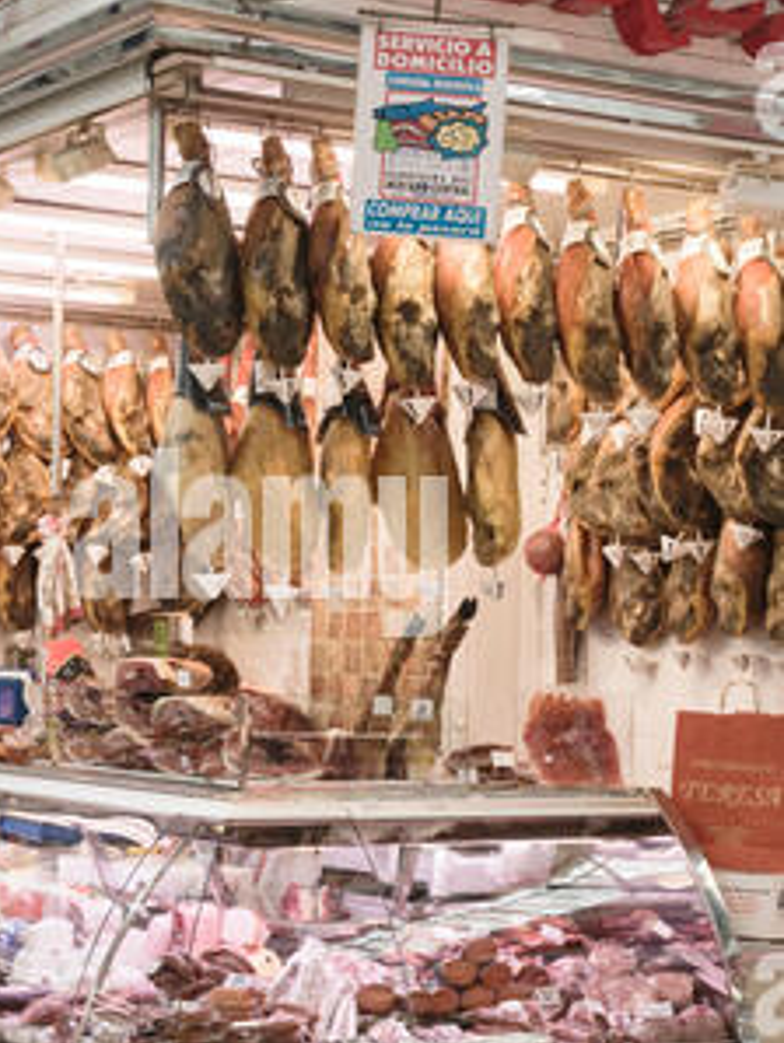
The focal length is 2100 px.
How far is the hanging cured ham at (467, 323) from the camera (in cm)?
548.4
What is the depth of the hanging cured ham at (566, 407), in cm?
708.4
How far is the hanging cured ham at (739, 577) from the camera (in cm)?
652.7
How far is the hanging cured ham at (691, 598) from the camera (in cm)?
678.9
